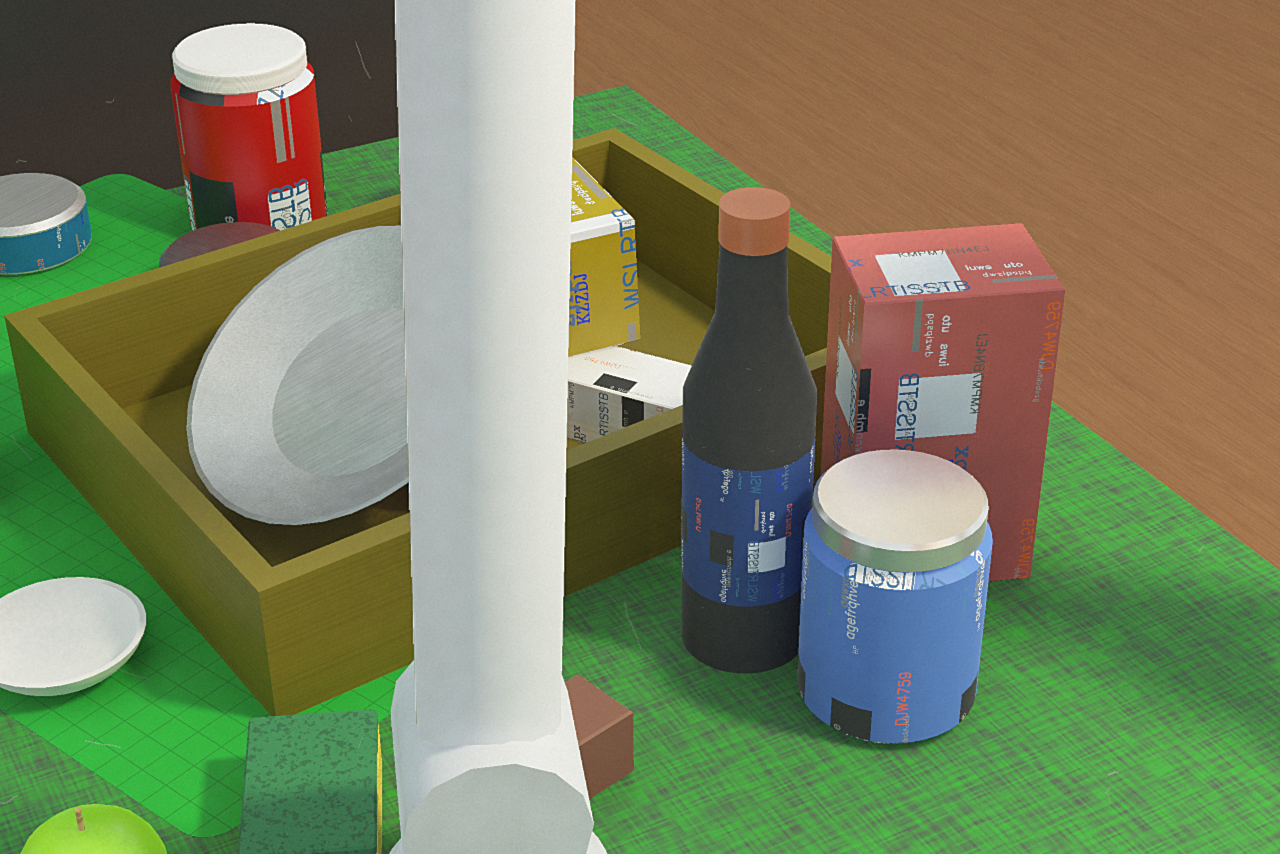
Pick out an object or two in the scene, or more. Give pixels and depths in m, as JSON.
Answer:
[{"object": "plate", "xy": [308, 386], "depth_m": 1.087}, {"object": "box", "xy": [948, 363], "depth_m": 0.944}]

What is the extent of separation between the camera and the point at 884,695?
0.90 metres

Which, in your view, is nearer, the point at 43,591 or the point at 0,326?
the point at 43,591

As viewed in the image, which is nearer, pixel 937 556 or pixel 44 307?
pixel 937 556

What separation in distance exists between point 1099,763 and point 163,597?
1.498 feet

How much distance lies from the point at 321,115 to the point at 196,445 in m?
0.59

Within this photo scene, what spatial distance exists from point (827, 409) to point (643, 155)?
11.84 inches

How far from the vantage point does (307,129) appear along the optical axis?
1291mm

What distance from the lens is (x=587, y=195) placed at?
1.12m

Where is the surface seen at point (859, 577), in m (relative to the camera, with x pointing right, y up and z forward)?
(0.093, -0.064, 0.869)

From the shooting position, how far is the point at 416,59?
60.3 cm

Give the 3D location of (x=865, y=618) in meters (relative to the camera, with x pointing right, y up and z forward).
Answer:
(0.097, -0.082, 0.877)

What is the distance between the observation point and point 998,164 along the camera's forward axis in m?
2.80

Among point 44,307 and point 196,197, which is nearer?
point 44,307

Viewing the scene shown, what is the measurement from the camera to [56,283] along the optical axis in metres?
1.28

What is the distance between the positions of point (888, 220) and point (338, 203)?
4.588ft

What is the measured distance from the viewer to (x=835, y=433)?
1005 millimetres

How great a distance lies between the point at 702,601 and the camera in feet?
3.11
